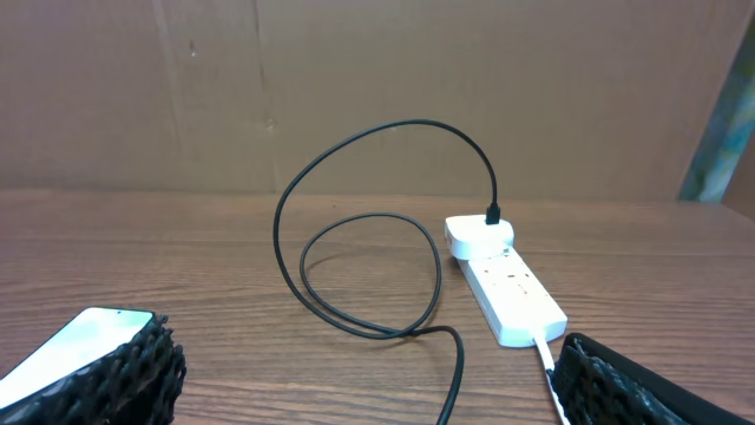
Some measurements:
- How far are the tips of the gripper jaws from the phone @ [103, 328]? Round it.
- ~36 centimeters
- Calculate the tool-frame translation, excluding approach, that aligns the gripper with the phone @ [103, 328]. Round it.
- left by 25 centimeters and down by 17 centimeters
